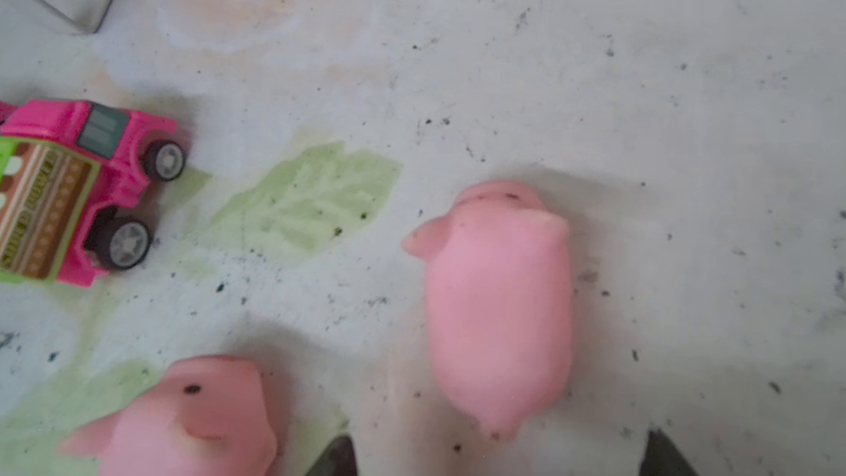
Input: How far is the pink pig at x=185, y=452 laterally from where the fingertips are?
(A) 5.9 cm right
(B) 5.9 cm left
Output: B
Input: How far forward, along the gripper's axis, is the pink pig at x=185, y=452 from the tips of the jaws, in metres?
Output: 0.007 m
